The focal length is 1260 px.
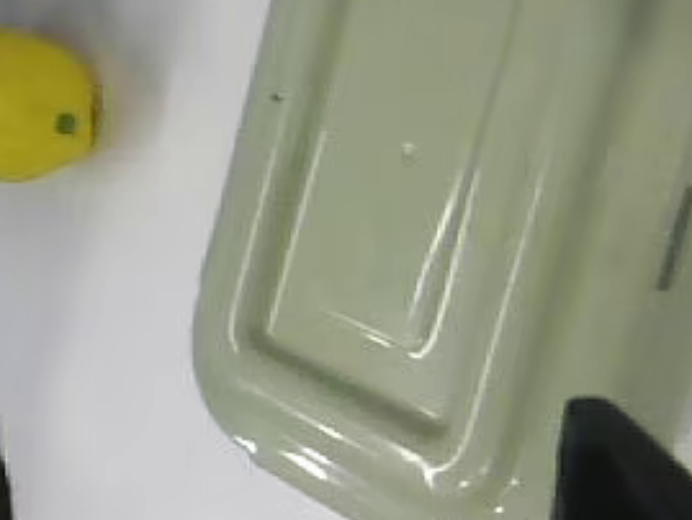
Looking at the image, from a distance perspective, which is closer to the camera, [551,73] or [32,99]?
[551,73]

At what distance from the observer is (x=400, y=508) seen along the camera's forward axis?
247mm

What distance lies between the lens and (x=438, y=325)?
246 mm

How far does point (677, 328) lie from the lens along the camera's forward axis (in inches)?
9.04

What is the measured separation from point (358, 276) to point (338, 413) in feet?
0.093

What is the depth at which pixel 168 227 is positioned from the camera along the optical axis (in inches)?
14.98

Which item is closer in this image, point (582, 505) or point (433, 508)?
point (582, 505)

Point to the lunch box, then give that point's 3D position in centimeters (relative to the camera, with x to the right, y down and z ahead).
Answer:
(484, 158), at (2.6, -1.9, 24.0)

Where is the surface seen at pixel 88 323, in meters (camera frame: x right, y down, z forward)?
(-0.083, 0.020, 0.403)

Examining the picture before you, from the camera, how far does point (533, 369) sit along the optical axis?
0.774ft

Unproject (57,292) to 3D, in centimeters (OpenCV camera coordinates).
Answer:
(-9.5, 1.1, 41.4)

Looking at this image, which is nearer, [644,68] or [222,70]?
[644,68]

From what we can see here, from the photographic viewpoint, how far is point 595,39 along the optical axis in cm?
22.4

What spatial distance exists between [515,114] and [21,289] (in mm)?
241

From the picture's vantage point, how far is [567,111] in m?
0.229

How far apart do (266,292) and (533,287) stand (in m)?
0.067

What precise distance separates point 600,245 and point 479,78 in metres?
0.040

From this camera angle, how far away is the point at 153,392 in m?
0.382
